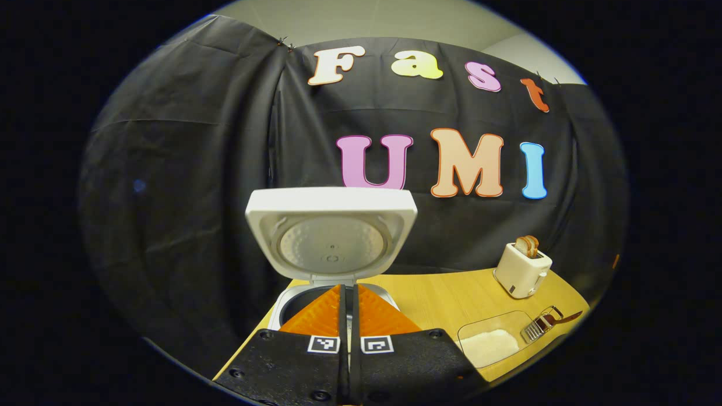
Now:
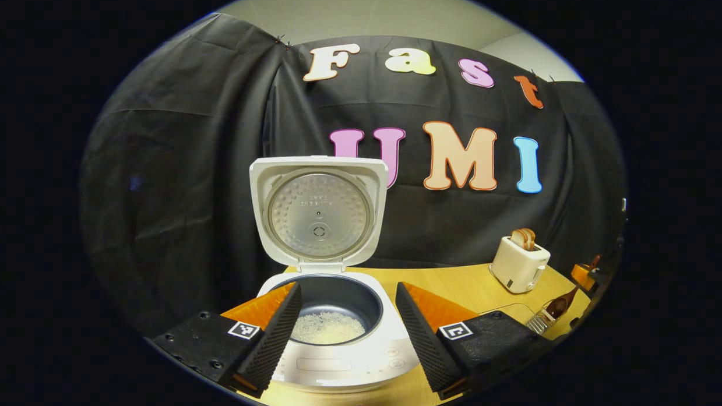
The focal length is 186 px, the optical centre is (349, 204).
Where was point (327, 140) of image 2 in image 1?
[334, 147]
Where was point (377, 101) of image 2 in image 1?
[384, 106]
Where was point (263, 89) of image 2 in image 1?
[267, 94]
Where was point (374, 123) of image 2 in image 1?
[382, 130]
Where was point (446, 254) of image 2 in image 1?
[451, 259]
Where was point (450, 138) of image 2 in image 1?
[457, 145]
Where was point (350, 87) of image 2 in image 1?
[356, 92]
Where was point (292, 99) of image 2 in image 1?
[297, 105]
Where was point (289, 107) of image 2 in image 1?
[294, 113]
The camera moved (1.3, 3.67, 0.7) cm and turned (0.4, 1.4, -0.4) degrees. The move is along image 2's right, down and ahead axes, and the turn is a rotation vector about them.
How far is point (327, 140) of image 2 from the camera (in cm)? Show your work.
Same point in image 1: (334, 147)
Lens distortion: too large to triangulate
Estimated depth ~ 71.7 cm
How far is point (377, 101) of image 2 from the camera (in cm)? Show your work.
Same point in image 1: (384, 106)
Lens distortion: too large to triangulate
Estimated depth ~ 61.8 cm
